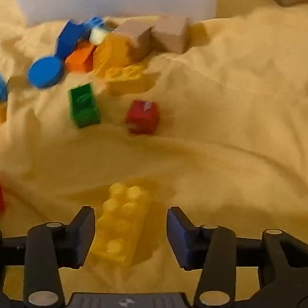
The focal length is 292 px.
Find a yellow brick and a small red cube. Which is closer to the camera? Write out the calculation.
Yellow brick: at (120, 222), depth ≈ 16.8 cm
Small red cube: at (142, 117), depth ≈ 21.0 cm
Compare the depths: 16.8 < 21.0
Closer to the camera: yellow brick
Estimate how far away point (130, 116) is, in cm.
21.3
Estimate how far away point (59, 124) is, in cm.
24.1
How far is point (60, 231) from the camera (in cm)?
9.4
